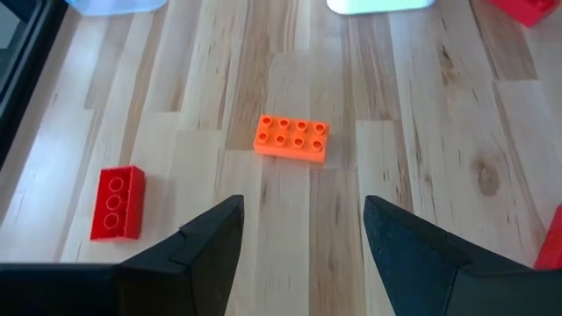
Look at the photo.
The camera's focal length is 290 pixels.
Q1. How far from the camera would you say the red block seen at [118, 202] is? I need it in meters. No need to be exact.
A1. 0.25m

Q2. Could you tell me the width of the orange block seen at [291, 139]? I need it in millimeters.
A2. 33mm

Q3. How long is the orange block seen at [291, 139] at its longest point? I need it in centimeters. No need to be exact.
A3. 6cm

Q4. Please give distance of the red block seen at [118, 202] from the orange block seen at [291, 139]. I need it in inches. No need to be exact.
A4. 6in

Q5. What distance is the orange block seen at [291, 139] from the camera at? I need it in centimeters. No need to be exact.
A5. 25cm

